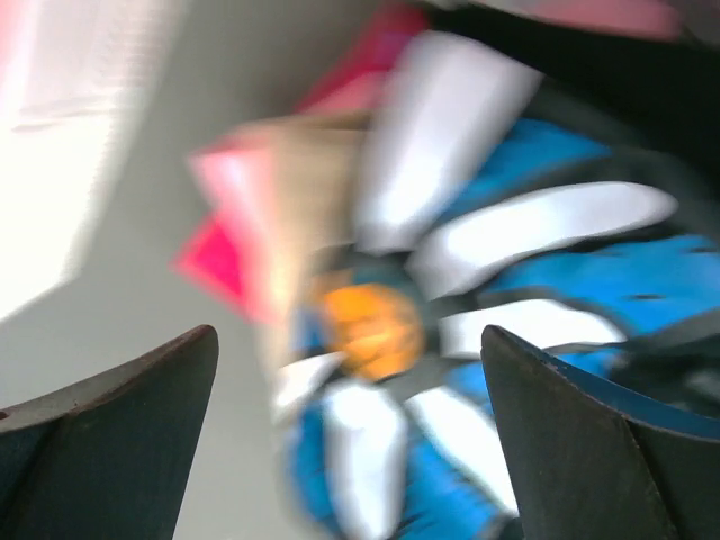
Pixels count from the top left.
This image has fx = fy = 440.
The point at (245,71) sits 8.3 in from the camera.
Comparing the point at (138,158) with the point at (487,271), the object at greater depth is the point at (138,158).
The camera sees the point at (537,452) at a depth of 4.1 in.
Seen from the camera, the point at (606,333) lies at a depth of 5.5 in.
